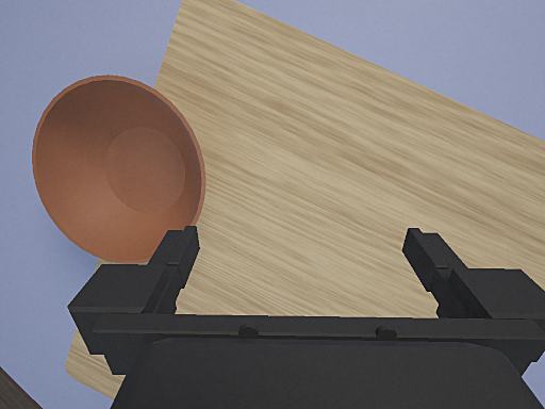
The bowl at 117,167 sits 23.8cm from the camera.
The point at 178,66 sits 21.8cm from the camera.
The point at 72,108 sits 20.5cm from the camera.
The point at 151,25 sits 21.6cm from the camera.
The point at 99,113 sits 21.6cm from the camera.
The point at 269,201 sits 22.9cm from the camera.
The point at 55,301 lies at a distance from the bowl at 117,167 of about 15.7cm.
